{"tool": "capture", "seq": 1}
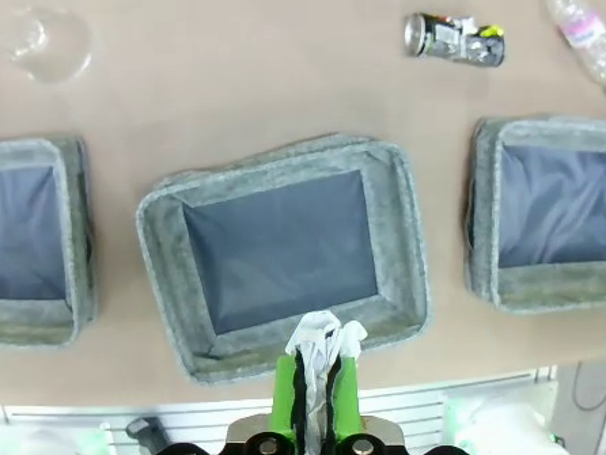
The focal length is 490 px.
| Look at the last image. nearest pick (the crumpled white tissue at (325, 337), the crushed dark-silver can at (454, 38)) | crumpled white tissue |
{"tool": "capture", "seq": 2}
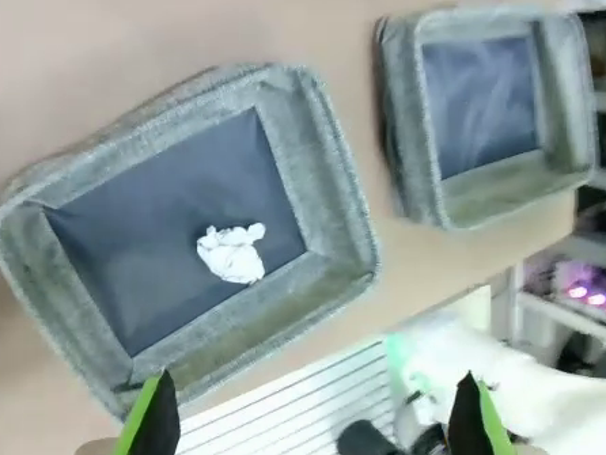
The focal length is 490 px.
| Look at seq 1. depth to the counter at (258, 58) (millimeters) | 555 |
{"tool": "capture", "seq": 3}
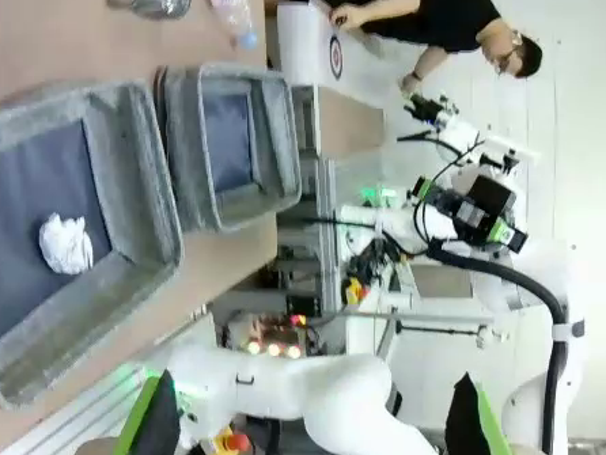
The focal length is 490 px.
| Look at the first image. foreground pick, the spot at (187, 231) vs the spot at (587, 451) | spot at (187, 231) |
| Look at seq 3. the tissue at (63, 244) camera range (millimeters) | 492 |
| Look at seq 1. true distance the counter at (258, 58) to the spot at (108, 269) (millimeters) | 300 |
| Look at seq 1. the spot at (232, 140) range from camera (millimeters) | 560 |
